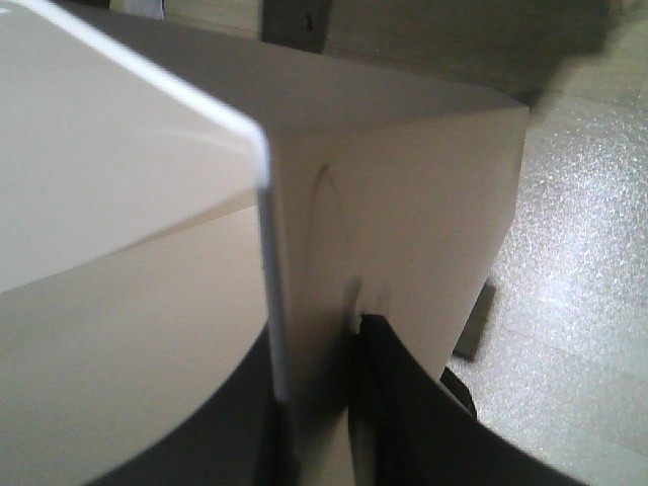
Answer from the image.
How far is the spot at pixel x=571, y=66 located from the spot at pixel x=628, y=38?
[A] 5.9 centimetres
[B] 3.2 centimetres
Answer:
[A] 5.9 centimetres
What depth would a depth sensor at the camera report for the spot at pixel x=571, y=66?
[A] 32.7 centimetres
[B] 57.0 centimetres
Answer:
[B] 57.0 centimetres
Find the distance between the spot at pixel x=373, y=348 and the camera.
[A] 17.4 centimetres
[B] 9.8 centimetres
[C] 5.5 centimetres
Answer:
[B] 9.8 centimetres
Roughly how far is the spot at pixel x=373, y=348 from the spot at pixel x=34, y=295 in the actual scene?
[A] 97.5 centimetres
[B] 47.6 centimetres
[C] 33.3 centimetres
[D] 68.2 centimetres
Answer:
[C] 33.3 centimetres
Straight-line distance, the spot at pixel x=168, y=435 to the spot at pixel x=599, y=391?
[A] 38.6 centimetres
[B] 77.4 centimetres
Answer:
[B] 77.4 centimetres
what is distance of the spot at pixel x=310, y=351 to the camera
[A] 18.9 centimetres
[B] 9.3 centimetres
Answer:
[B] 9.3 centimetres
